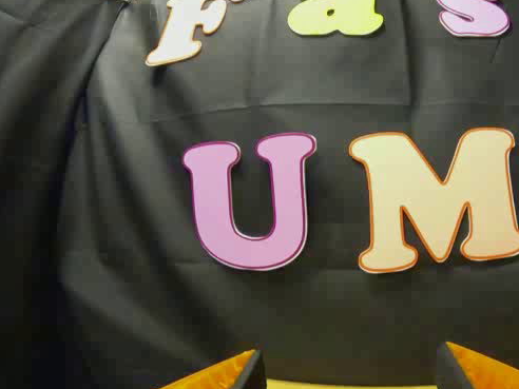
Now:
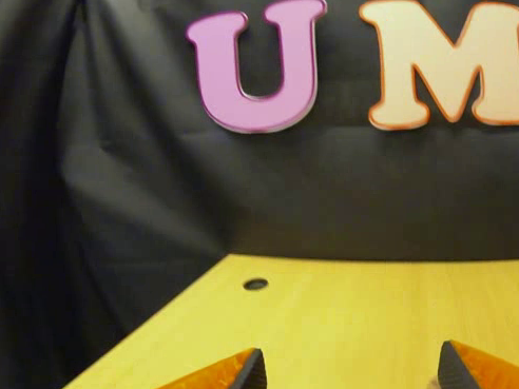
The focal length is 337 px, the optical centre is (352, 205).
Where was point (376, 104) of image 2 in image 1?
[365, 249]
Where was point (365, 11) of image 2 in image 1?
[355, 148]
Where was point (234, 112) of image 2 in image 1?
[228, 248]
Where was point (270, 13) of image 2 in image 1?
[262, 148]
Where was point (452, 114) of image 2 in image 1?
[440, 255]
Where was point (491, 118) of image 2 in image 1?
[479, 255]
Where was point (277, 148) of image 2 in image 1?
[271, 283]
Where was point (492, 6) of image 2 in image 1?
[480, 132]
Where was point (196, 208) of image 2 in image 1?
[190, 331]
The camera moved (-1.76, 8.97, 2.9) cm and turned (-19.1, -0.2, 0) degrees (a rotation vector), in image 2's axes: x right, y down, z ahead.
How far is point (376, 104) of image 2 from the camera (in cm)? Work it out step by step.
Match in image 1: (365, 249)
Lens distortion: too large to triangulate
Estimated depth ≈ 63.0 cm
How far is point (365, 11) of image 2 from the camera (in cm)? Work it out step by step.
Match in image 1: (355, 148)
Lens distortion: too large to triangulate
Estimated depth ≈ 55.9 cm
